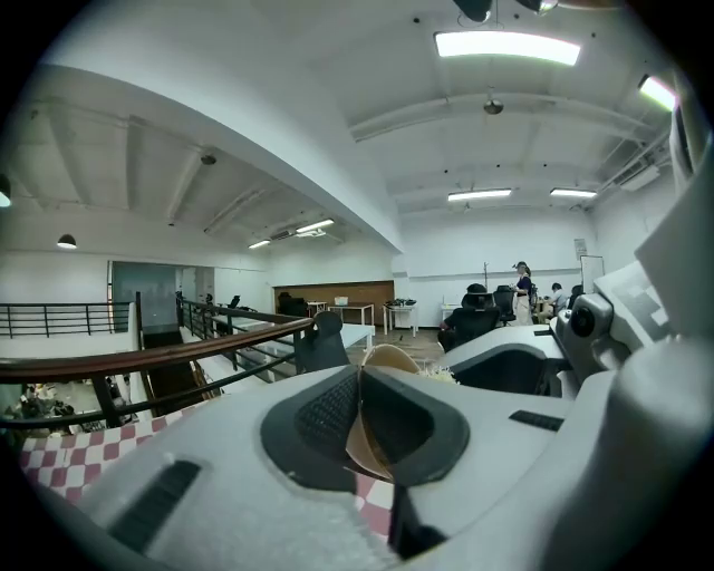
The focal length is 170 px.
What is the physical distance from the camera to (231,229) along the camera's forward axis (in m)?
4.736

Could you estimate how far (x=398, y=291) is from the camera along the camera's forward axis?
4523mm

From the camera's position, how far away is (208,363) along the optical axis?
7.162 feet

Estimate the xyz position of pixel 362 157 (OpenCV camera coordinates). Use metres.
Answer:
(0.068, -1.916, 2.235)

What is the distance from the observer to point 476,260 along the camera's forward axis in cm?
376.1

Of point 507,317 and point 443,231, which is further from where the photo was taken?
point 443,231

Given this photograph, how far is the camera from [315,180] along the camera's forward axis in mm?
1299

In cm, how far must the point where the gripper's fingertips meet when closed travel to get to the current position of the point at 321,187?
159.7

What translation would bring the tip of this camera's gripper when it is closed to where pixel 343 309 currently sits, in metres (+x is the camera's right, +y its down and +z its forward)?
(-0.468, 0.788, 5.173)

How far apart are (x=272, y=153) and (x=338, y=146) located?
43.19 inches

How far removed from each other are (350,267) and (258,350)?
388.9cm

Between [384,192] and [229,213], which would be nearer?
[384,192]

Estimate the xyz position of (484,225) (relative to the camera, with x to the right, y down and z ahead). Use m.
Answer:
(3.266, -1.472, 3.622)

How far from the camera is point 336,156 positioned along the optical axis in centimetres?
160.2

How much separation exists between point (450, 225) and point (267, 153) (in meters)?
4.367

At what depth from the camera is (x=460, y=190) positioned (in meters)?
3.087

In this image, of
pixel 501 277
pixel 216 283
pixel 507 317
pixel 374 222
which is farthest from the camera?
pixel 216 283

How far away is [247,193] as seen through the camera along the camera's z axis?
3.072 metres

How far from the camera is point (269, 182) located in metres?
2.890

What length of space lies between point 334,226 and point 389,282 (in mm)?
2400

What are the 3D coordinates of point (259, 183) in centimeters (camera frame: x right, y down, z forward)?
(-198.5, -201.8, 284.6)

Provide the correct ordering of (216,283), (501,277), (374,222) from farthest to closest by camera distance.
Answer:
(216,283), (501,277), (374,222)

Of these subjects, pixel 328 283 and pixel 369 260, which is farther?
pixel 328 283

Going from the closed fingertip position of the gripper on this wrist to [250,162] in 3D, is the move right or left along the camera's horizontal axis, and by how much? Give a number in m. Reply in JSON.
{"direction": "left", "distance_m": 0.759}

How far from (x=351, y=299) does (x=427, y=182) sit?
12.425 ft

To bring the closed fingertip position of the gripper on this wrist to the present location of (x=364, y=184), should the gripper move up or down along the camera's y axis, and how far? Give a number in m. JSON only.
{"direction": "up", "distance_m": 1.502}

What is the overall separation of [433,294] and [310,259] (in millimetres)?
4103
